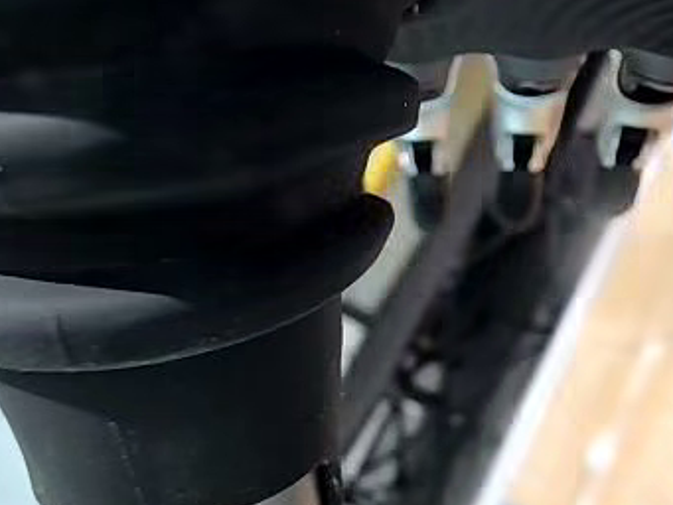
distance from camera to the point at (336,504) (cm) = 8.3
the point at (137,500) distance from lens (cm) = 6.8
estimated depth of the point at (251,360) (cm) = 6.5
